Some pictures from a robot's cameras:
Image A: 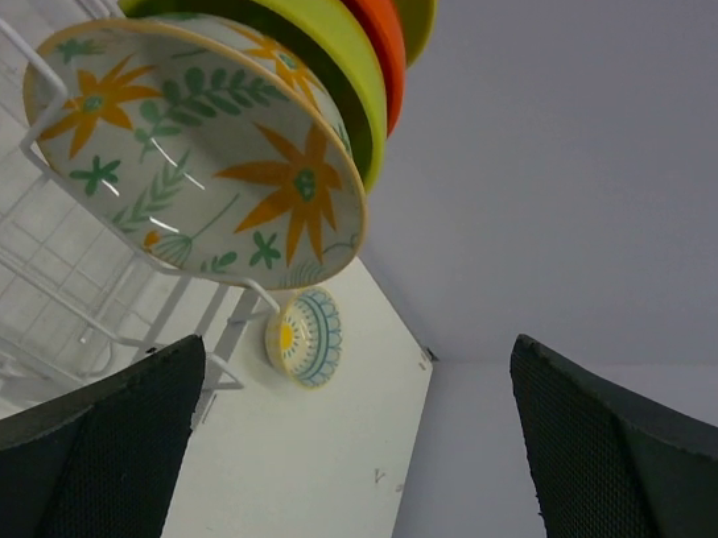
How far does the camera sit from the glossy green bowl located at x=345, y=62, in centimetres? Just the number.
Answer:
17.7
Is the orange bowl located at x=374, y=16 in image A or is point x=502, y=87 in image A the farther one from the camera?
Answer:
point x=502, y=87 in image A
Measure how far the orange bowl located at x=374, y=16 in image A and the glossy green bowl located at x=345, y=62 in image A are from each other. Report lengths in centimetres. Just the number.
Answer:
3.8
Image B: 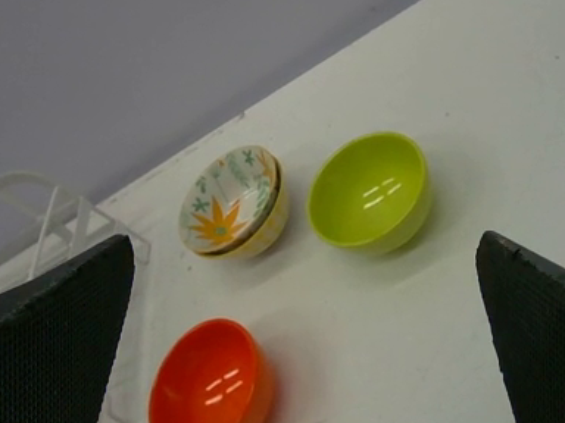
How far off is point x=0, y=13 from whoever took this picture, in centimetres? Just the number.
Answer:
64.9
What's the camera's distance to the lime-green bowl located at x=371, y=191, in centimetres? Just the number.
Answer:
51.4
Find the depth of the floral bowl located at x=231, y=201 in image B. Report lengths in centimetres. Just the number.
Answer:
61.8
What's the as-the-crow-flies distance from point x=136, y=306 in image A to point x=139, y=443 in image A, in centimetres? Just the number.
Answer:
39.1
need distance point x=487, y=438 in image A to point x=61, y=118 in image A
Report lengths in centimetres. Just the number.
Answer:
88.4
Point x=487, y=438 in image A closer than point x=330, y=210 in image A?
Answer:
No.
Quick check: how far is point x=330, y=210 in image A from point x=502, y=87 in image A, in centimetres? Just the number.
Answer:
40.3
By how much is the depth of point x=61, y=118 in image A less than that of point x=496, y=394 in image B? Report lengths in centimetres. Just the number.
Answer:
19.6
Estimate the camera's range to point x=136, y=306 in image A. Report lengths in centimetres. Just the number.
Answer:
47.4
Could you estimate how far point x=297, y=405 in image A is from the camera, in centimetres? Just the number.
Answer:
65.3
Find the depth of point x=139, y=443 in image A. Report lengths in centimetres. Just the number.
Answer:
11.5
